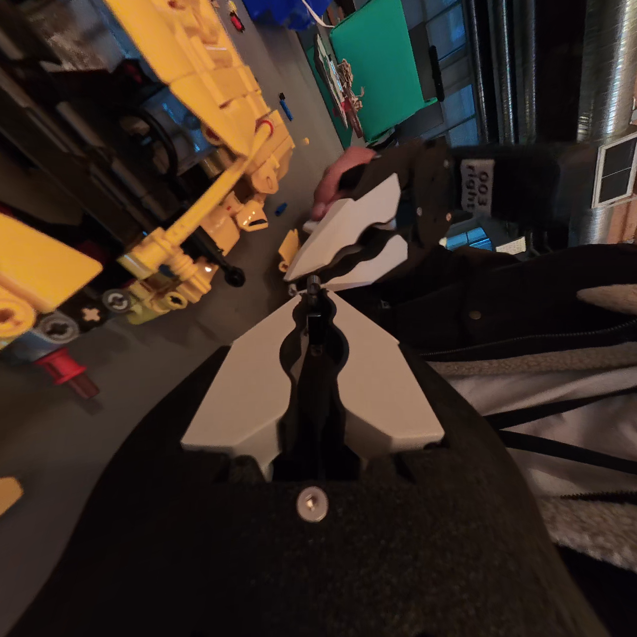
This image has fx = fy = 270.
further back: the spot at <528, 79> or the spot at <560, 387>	The spot at <528, 79>.
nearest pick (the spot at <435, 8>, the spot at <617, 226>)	The spot at <617, 226>.
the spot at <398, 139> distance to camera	4.85 m.
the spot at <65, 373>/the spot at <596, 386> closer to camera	The spot at <65, 373>.
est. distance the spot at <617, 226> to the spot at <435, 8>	4.60 m.
